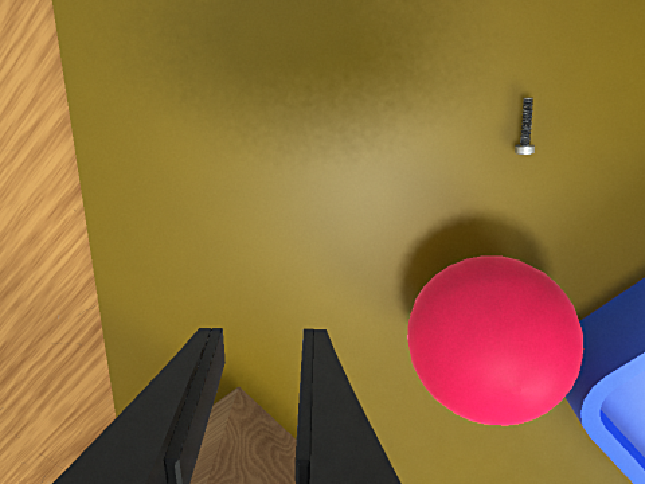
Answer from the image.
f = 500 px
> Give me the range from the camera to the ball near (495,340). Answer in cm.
17.0
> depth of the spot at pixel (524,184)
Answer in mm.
212
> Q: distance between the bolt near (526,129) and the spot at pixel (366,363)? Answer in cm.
13.1
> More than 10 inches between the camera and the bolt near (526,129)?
No.
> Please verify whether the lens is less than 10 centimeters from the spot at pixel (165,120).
No.
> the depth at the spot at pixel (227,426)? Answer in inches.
9.1
